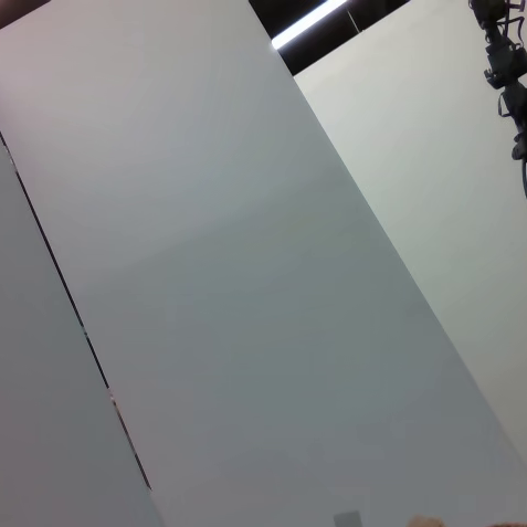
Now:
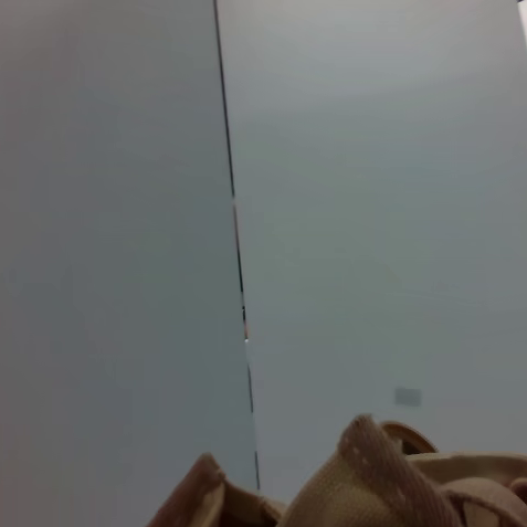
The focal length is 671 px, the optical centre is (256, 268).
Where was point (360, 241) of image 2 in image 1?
[246, 373]
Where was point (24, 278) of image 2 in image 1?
out of view
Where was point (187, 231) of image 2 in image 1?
[64, 428]
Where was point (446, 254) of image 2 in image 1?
[332, 361]
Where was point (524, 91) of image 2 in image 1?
[346, 190]
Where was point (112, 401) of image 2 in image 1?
out of view
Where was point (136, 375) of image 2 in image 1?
out of view
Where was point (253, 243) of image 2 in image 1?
[136, 410]
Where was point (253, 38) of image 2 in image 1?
[69, 203]
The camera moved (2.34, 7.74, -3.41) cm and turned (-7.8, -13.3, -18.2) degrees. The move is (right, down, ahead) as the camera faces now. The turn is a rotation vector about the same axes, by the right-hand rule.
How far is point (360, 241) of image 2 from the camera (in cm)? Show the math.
In image 1: (246, 373)
Lens distortion: small
With the camera's turn undone = (246, 373) rotated by (7.8, 13.3, 18.2) degrees = (382, 299)
Parallax in y = 299 − 241 = 58 px
Pixels from centre = 299 − 268 = 31 px
Depth = (focal length × move down − pixels from centre × move ahead) ÷ parallax = (671 × 7.74 − 31 × (-3.41)) ÷ 58 = (5193.54 − (-105.71)) ÷ 58 = 5299.25 ÷ 58 = 91.4 cm
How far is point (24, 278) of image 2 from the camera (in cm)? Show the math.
In image 1: out of view, so can't triangulate
Depth ≈ 63.7 cm
